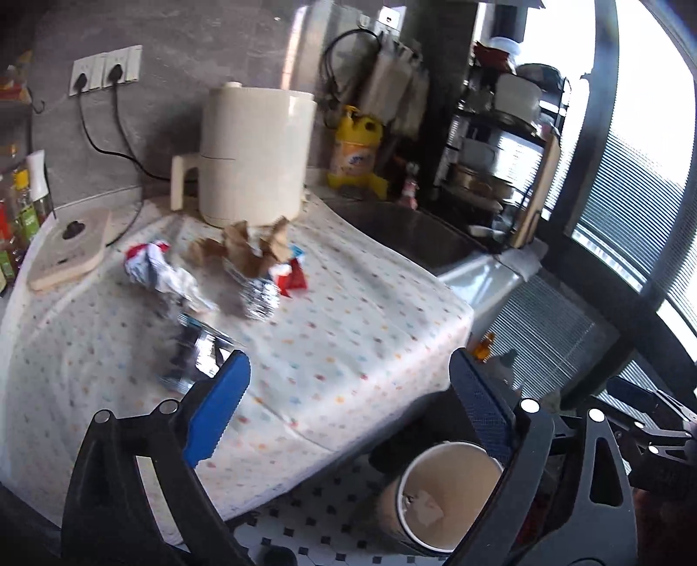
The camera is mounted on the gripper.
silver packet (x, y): column 191, row 353
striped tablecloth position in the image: not in this picture
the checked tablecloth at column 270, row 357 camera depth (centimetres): not in frame
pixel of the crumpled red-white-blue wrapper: column 152, row 270
